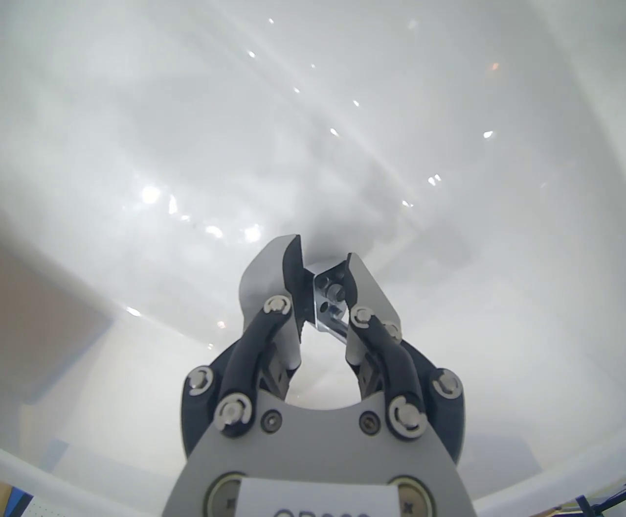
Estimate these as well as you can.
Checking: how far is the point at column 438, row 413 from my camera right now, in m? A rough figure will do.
Around 0.07 metres.
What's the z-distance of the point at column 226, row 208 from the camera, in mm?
Around 126 millimetres.
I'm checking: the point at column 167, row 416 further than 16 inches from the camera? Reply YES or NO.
NO.
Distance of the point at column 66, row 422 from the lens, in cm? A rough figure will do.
Around 23 centimetres.
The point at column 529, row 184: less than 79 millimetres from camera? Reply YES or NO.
NO.
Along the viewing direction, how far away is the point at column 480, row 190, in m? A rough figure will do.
Around 0.12 metres.
